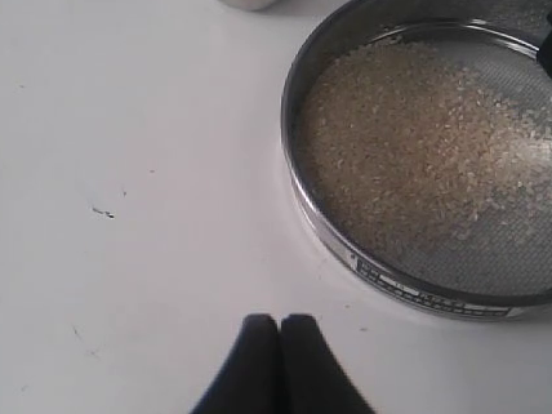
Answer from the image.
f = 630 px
Estimate depth: point x=190, y=306. (Unit: centimetres) Round it. 34
Between point x=165, y=268 and point x=227, y=92, how far is it in centimetres? Round it. 12
Work out whether point x=165, y=268 or point x=227, y=92 is the more distant one. point x=227, y=92
At what distance from the camera does point x=40, y=413 appear in centimetres? Round it. 32
Depth to point x=279, y=161, please. (Unit: centimetres) Round it. 38
Distance of point x=89, y=59 from the lens in centimetres? Round it. 41
Need depth of point x=350, y=165 from the camera. (Unit: centimetres) Round it. 37
how far away is point x=350, y=165 from point x=279, y=161
(Unit: centimetres) Round it. 4
